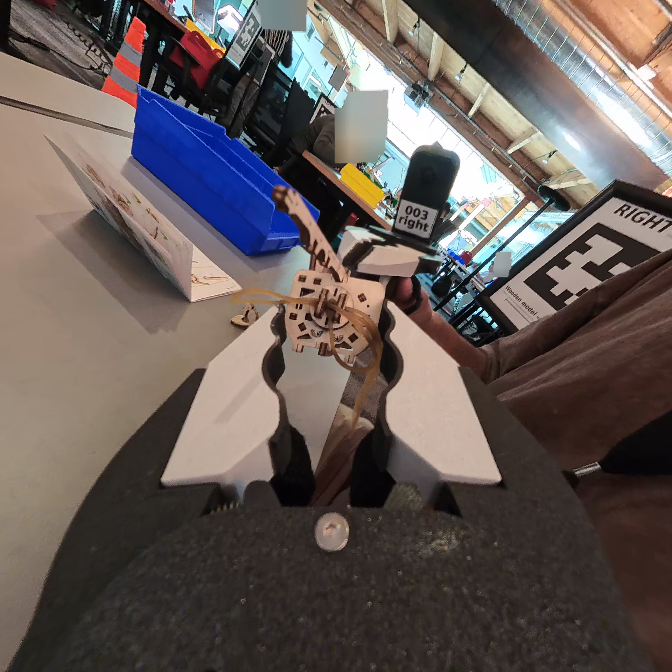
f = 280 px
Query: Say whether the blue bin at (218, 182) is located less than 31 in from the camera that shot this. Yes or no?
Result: Yes
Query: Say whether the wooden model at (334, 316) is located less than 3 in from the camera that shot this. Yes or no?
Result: No
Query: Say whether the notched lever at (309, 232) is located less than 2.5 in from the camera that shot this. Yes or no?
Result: No
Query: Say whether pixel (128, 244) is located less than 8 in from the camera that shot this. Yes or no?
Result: No
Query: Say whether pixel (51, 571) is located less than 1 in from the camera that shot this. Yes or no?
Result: No
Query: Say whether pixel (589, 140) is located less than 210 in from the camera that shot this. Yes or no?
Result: Yes
